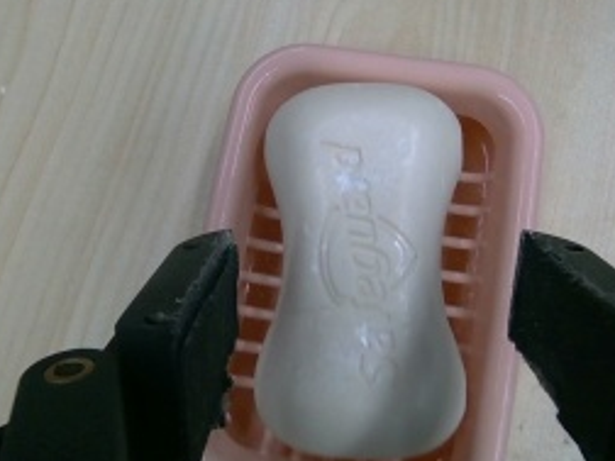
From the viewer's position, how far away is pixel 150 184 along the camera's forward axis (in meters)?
0.180

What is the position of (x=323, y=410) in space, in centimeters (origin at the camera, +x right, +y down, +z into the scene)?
(0.4, 4.1, 11.9)

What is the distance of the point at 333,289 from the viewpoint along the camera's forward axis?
120mm

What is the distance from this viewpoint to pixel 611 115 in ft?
0.545

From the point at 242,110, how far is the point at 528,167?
7.8cm

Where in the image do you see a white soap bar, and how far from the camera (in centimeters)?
(362, 274), 12.0 centimeters

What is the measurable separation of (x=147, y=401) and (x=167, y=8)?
15.7cm

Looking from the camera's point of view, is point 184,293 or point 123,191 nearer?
point 184,293

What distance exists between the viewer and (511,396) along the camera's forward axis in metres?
0.128

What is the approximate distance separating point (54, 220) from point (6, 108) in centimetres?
4.5

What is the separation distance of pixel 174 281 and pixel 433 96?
3.31 inches

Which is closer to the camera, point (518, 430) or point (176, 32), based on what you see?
point (518, 430)

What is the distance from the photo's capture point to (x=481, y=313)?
0.449 ft

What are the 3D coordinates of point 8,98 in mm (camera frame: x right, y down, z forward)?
(-105, -46, 190)

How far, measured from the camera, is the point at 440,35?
0.177m

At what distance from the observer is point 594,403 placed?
0.074 m

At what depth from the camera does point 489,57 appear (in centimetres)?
17.4

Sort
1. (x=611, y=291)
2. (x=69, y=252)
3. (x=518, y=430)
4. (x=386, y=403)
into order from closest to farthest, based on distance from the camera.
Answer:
(x=611, y=291) < (x=386, y=403) < (x=518, y=430) < (x=69, y=252)
